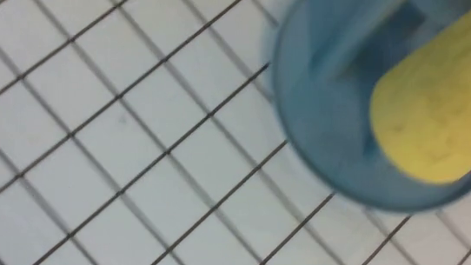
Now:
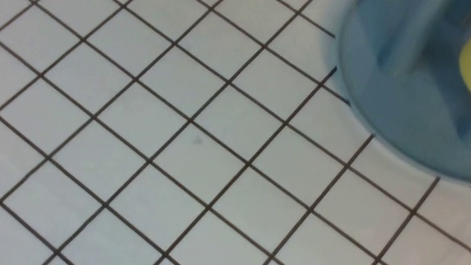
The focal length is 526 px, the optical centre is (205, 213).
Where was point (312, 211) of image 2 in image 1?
[215, 209]
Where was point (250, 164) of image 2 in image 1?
[169, 153]
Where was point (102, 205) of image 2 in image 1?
[17, 174]
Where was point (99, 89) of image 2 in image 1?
[28, 46]
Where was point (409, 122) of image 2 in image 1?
[325, 134]
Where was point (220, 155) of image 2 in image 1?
[140, 140]
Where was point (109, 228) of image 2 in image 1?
[20, 201]
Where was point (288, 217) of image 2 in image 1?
[191, 213]
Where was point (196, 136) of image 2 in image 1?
[122, 115]
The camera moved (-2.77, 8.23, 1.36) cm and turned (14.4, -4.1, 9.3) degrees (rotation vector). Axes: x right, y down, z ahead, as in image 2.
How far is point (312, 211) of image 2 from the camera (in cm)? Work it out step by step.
Match in image 1: (215, 209)
Lens distortion: small
Without the rotation = (215, 209) rotated by (-14.4, 4.1, -9.3) degrees = (264, 339)
Parallax in y = 339 - 211 = 128 px
Pixels from centre = 339 - 213 = 126 px
Depth = (focal length × move down - pixels from centre × move ahead) / parallax = (526 × 8.23 - 126 × 1.36) / 128 = (4328.98 - 171.36) / 128 = 4157.62 / 128 = 32.5 cm
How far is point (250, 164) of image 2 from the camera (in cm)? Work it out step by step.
Match in image 1: (169, 153)
Lens distortion: small
Without the rotation = (169, 153) rotated by (-14.4, 4.1, -9.3) degrees = (208, 289)
Parallax in y = 289 - 164 = 125 px
Pixels from centre = 289 - 213 = 76 px
Depth = (focal length × move down - pixels from centre × move ahead) / parallax = (526 × 8.23 - 76 × 1.36) / 125 = (4328.98 - 103.36) / 125 = 4225.62 / 125 = 33.8 cm
